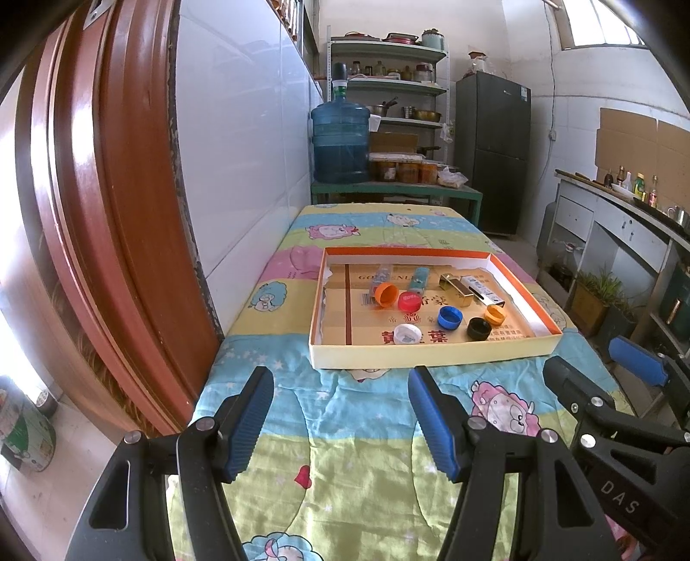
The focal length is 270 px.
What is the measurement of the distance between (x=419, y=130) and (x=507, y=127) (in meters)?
0.803

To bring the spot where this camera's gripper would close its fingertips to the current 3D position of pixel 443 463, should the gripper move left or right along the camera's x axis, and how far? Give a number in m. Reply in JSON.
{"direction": "right", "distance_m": 0.033}

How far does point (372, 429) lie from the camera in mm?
198

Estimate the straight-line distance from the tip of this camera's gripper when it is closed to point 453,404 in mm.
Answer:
61

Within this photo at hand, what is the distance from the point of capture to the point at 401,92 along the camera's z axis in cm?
177.2

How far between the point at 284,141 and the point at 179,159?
18.19 inches

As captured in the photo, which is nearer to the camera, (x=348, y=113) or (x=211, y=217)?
(x=211, y=217)

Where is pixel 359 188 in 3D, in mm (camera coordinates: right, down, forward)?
(82, -496, 1085)

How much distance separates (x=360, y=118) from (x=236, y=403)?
3.947 feet

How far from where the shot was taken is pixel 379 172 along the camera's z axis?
1117mm

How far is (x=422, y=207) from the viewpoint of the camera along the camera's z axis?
2.581ft

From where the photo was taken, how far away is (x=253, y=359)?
265 millimetres

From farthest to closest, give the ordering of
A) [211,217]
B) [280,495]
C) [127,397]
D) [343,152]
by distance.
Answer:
[343,152], [127,397], [211,217], [280,495]

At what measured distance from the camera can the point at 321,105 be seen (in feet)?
3.005

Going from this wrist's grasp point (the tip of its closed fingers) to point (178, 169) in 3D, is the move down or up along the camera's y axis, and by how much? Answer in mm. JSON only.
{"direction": "up", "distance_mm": 155}

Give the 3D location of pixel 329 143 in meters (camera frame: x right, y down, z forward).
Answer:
(-0.052, -0.698, 1.020)

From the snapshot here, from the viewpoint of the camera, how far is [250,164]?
36.4 cm

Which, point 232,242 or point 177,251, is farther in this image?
point 232,242

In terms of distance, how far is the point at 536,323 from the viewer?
28.8 cm

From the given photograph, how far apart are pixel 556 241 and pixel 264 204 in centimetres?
164.9

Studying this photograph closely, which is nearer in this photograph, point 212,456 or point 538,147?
point 212,456

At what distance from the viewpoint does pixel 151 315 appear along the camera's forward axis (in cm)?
17.9

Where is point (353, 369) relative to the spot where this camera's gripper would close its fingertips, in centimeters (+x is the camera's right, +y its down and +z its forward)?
(1.3, 3.2, 12.6)

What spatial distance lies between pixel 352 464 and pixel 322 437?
0.034 meters

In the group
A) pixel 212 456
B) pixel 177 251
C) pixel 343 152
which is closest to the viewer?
pixel 212 456

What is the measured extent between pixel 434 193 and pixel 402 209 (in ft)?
1.466

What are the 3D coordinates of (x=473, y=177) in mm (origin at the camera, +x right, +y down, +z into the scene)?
(1068, -1002, 1778)
